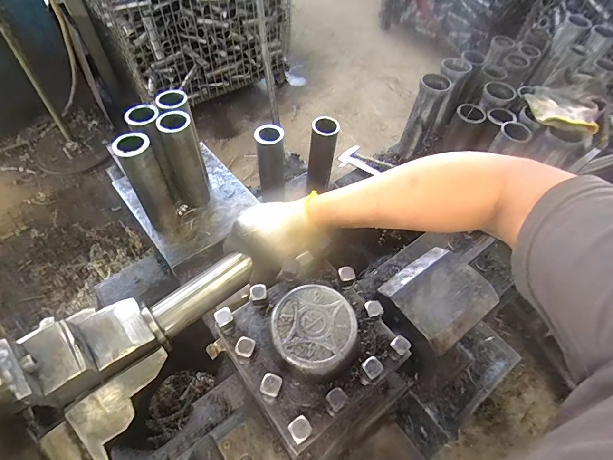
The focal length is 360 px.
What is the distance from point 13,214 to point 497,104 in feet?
6.570

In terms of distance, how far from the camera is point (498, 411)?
1.305 meters

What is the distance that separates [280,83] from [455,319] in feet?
6.957

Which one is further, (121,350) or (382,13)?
(382,13)

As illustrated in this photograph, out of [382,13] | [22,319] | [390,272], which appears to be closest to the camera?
[390,272]

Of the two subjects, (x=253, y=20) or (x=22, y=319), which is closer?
(x=22, y=319)

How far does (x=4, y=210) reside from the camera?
5.525ft

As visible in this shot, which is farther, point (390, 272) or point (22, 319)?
point (22, 319)

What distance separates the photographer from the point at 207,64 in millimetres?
1901

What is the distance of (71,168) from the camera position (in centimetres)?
182.0

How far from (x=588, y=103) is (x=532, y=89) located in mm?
93

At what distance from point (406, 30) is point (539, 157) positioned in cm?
227.6

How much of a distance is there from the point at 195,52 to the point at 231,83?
0.273 m

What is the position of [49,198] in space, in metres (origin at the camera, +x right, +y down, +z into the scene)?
(-1.234, -0.150, 1.719)

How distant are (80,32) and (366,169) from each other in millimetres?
1706

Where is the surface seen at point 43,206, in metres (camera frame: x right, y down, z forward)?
(-1.252, -0.114, 1.702)

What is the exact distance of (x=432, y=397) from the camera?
51.2 centimetres

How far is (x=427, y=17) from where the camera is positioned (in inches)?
89.84

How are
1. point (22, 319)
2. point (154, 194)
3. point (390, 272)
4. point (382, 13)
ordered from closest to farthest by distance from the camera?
point (154, 194) < point (390, 272) < point (22, 319) < point (382, 13)

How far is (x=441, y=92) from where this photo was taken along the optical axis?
0.650 metres

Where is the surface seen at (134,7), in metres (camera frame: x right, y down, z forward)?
(-0.741, -0.956, 1.540)

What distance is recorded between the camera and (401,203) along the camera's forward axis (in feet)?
1.252

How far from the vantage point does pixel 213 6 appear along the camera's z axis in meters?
1.725
